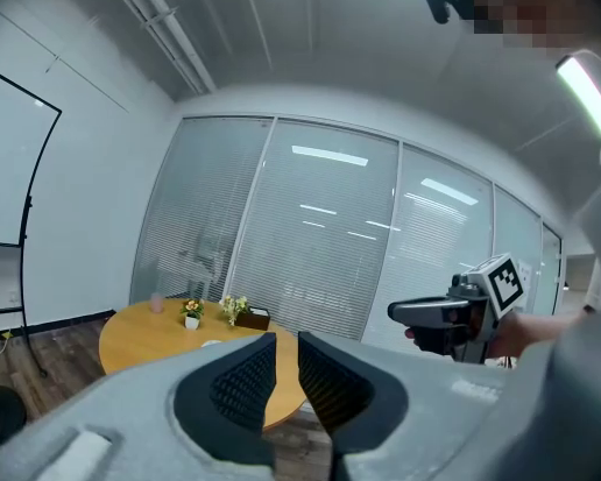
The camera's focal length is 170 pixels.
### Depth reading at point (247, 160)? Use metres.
1.4

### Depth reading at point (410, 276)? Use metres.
1.2

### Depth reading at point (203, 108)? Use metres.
1.5

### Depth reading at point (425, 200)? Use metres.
1.3

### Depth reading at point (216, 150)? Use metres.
1.5

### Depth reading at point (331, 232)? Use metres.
1.3

